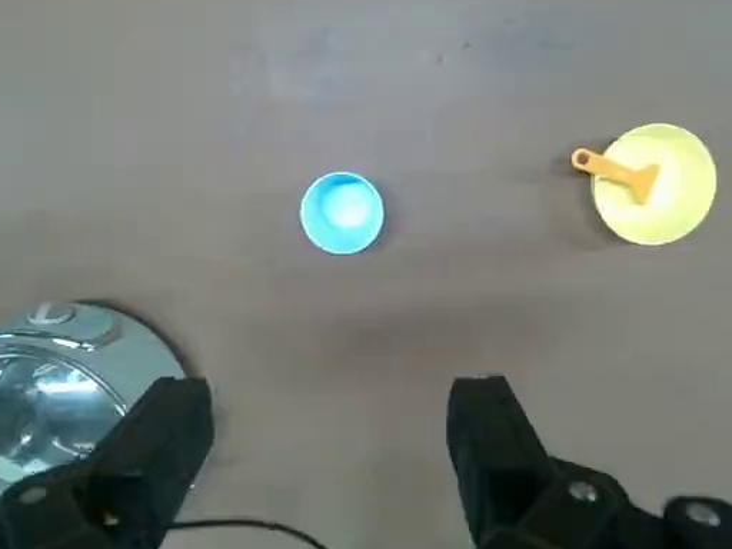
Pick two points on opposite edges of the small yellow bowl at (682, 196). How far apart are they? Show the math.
True size ≈ 11.5 cm
Edges: (604, 218), (706, 150)
Apparent size = sqrt((706 - 604)^2 + (218 - 150)^2) = 123 px
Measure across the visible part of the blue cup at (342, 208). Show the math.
True size ≈ 8.1 cm
Edges: (342, 172), (342, 253)
Apparent size = 253 - 172 = 81 px
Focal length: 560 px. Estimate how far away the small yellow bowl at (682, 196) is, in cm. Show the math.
Distance = focal length * true size / apparent size = 560 * 11.5 / 123 = 52.4 cm
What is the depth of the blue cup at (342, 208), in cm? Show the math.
Distance = focal length * true size / apparent size = 560 * 8.1 / 81 = 56.0 cm
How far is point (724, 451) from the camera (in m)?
0.62
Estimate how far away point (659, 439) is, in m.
0.62
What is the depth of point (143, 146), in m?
0.59
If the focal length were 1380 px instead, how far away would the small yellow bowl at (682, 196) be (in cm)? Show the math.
Distance = focal length * true size / apparent size = 1380 * 11.5 / 123 = 129.0 cm
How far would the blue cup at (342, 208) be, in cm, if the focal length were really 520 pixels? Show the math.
Distance = focal length * true size / apparent size = 520 * 8.1 / 81 = 52.0 cm
